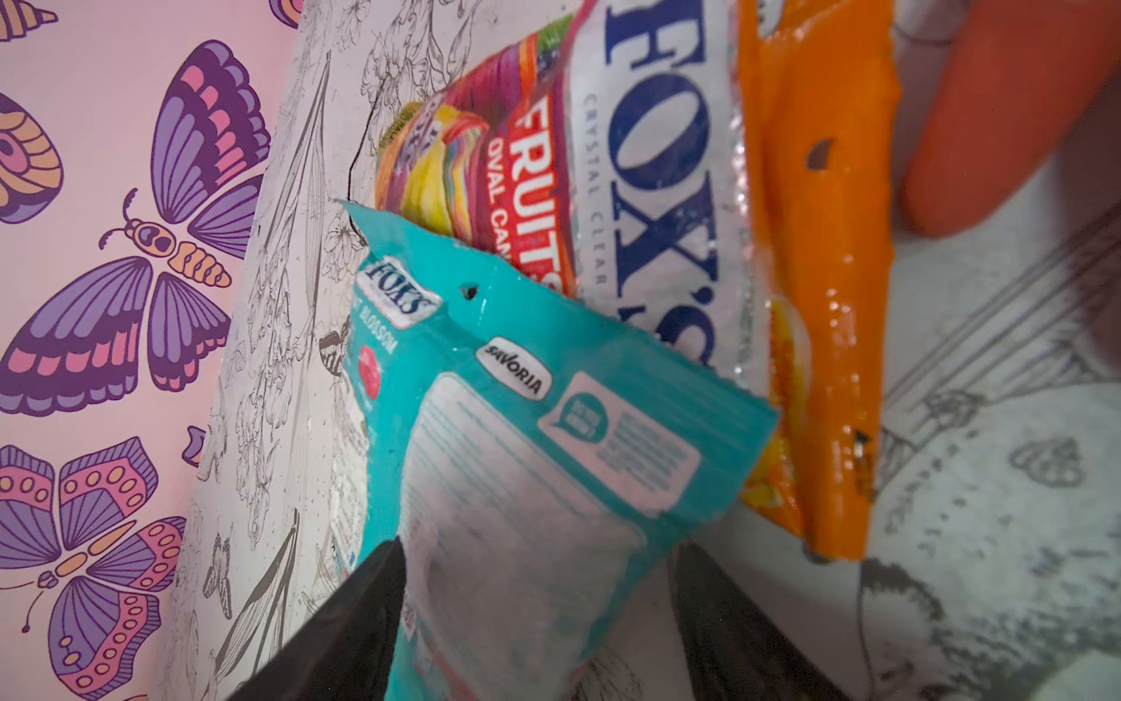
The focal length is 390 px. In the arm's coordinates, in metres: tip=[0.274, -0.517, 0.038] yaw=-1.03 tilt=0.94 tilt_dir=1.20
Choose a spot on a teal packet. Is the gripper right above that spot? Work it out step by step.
Teal packet: pixel (558, 446)
Going straight down, the gripper lands at: (534, 570)
Error right in the image ≈ 0.020 m
Error up in the image ≈ 0.027 m
Image right, in the arm's axes = (cos(yaw), sin(yaw)) = (cos(-1.03), sin(-1.03)) = (0.515, -0.857)
Image up, in the arm's axes = (-sin(yaw), cos(yaw)) = (0.857, 0.515)
Move = error right × image right + error up × image up = 0.020 × (0.515, -0.857) + 0.027 × (0.857, 0.515) = (0.033, -0.003) m
Goal = tip + move = (0.274, -0.517) + (0.033, -0.003) = (0.307, -0.520) m
Distance to move = √(0.033² + (-0.003)²) = 0.033 m
Lined up (within 0.02 m)? 0.033 ≥ 0.02, so no
